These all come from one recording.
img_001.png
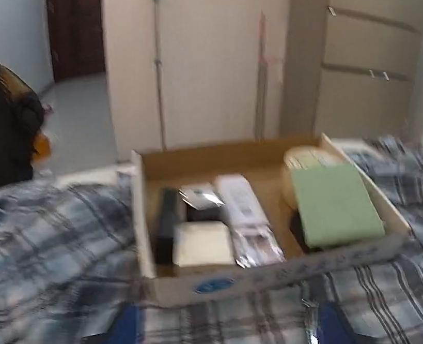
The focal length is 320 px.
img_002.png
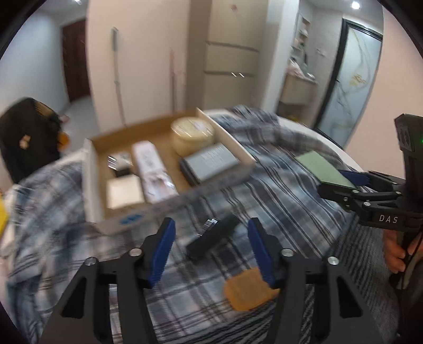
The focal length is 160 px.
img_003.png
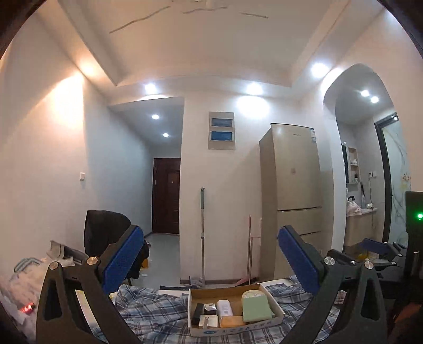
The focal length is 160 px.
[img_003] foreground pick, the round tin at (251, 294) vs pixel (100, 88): The round tin at (251, 294)
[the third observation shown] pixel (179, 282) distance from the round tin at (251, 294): 5.5 ft
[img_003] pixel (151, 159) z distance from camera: 14.4 ft
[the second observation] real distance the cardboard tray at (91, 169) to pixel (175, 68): 5.0 ft
